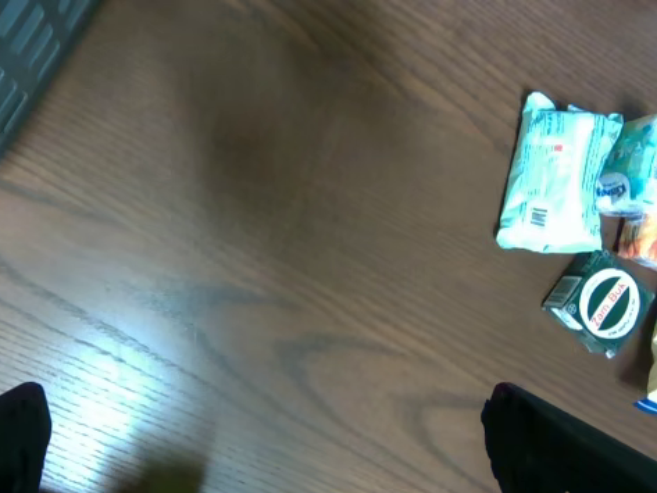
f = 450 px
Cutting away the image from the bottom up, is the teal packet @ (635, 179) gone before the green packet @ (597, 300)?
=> no
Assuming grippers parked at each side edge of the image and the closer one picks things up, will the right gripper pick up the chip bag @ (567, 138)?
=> yes
